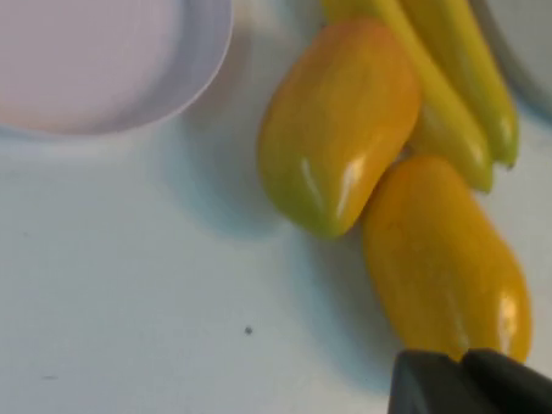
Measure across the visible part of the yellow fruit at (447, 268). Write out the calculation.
Physical size: about 5.9 cm
Endpoints: (381, 302), (503, 241)
Apparent size = sqrt((503 - 381)^2 + (302 - 241)^2) = 136 px
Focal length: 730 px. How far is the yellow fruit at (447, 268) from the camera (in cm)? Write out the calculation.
Depth = focal length * physical size / apparent size = 730 * 5.9 / 136 = 31.7 cm
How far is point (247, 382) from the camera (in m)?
0.312
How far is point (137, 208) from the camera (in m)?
0.318
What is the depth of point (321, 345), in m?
0.331
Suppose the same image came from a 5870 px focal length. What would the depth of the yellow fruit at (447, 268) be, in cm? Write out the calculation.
Depth = focal length * physical size / apparent size = 5870 * 5.9 / 136 = 254.7 cm
